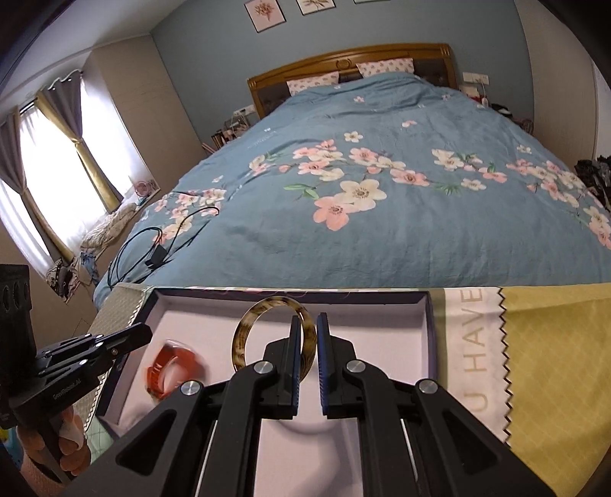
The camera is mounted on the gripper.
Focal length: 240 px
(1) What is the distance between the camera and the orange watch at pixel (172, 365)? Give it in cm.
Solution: That's 17.1 cm.
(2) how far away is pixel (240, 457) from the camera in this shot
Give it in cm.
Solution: Its depth is about 4.0 cm.
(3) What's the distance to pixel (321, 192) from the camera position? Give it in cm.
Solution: Depth: 43.2 cm.
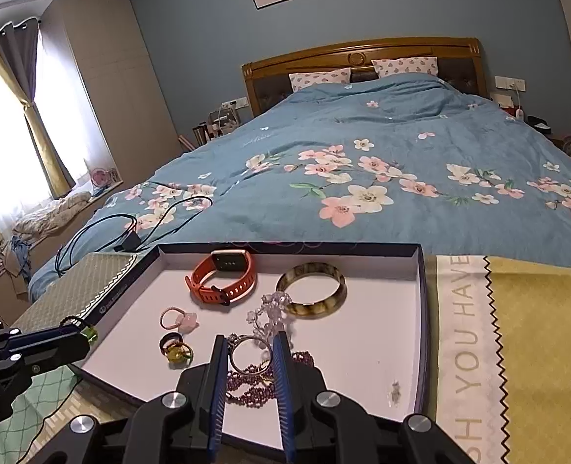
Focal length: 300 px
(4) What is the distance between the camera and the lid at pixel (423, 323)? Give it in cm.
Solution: That's 18.2 cm.
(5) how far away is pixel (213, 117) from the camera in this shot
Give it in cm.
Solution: Its depth is about 253.0 cm.
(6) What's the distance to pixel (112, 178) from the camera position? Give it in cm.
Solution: Depth: 227.9 cm.
